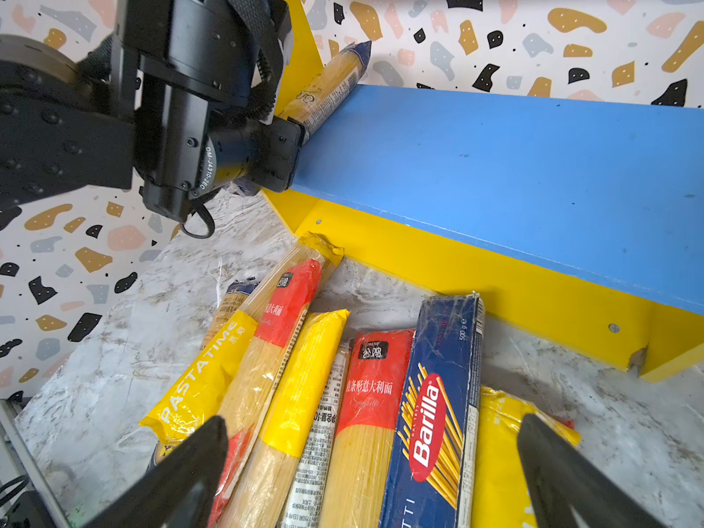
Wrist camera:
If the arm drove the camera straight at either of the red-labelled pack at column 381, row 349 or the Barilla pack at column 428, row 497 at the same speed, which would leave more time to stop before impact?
The red-labelled pack.

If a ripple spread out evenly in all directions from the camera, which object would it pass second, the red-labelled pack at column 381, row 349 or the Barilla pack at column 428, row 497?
The red-labelled pack.

